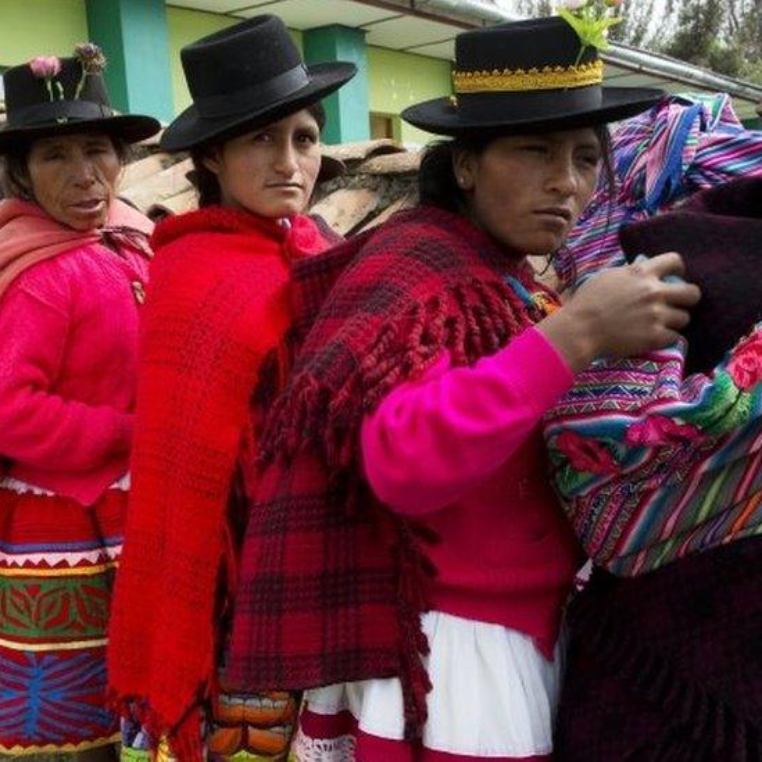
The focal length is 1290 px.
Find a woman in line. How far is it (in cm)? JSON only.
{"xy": [215, 387], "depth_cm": 201.4}
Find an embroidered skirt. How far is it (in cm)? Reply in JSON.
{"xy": [38, 621], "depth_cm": 250.5}
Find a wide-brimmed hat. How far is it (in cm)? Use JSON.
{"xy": [526, 83], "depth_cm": 174.7}
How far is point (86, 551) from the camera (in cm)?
250.2
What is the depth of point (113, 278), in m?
2.536
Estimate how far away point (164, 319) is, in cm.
210.0
